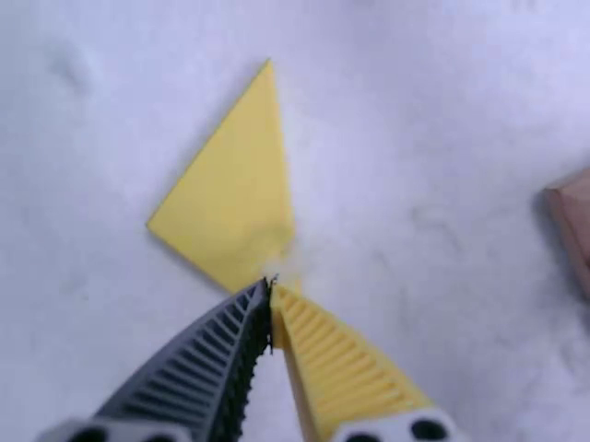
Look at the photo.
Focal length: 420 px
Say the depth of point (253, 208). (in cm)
The estimated depth of point (253, 208) from the camera is 14.0 cm.
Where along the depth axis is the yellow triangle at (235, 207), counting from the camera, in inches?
The range from the camera to the yellow triangle at (235, 207) is 5.5 in.
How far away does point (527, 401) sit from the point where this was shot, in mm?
Point (527, 401) appears at a camera distance of 155 mm.
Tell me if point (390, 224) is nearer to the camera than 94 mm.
Nope
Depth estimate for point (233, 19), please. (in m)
In camera coordinates, point (233, 19) has a depth of 0.140 m.
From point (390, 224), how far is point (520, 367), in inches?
The distance from point (390, 224) to point (520, 367) is 2.8 in.
